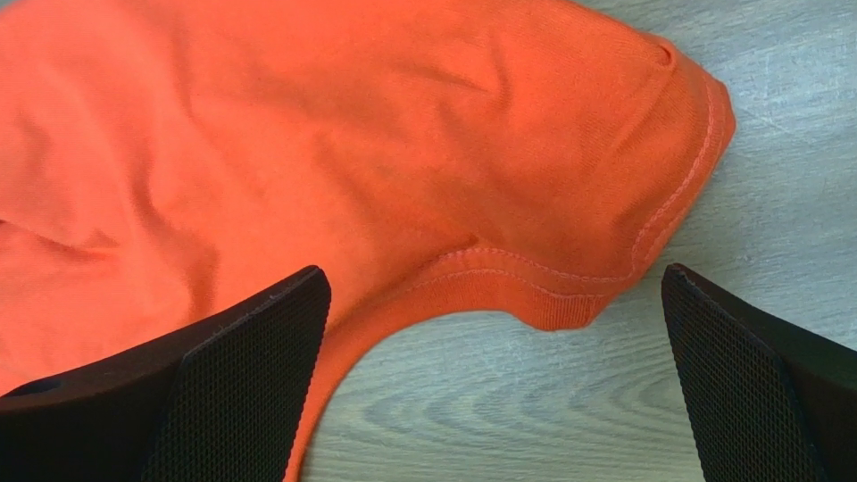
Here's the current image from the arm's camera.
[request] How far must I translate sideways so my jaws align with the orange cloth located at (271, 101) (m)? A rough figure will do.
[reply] My estimate is 0.08 m left.
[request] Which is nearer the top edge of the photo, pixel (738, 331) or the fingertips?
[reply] The fingertips are nearer the top of the photo than pixel (738, 331).
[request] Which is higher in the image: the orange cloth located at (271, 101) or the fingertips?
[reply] In the image, the orange cloth located at (271, 101) appears higher than the fingertips.
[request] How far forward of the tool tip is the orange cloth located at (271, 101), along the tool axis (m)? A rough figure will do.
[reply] About 0.08 m along the axis.
